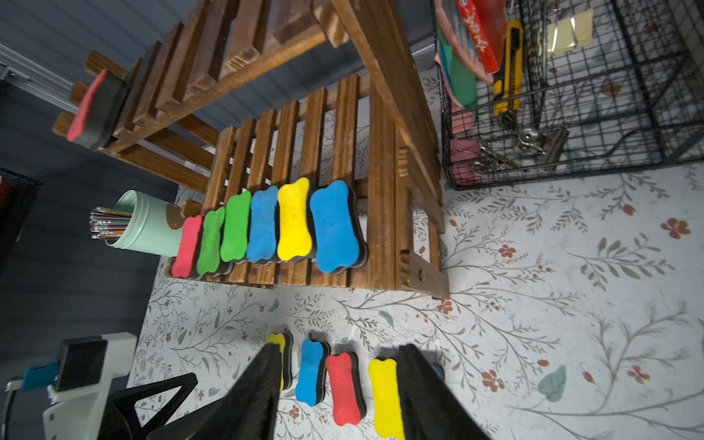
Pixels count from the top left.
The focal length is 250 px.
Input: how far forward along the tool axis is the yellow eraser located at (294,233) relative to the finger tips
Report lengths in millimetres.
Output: I'd say 130 mm.
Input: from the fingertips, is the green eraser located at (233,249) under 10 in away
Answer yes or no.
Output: Yes
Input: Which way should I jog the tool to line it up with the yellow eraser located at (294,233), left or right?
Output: Going by the photo, left.
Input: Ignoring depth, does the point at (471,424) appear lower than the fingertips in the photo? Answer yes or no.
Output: Yes.
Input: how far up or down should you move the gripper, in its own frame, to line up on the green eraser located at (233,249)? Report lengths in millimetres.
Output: Move 57 mm down.
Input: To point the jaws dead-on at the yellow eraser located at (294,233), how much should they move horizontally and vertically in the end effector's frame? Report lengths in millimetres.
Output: You'd move 43 mm left and 25 mm down.
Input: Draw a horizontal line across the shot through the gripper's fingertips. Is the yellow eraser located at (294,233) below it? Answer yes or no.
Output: No.
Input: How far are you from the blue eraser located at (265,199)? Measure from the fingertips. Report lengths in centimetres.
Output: I estimate 19.3 cm.
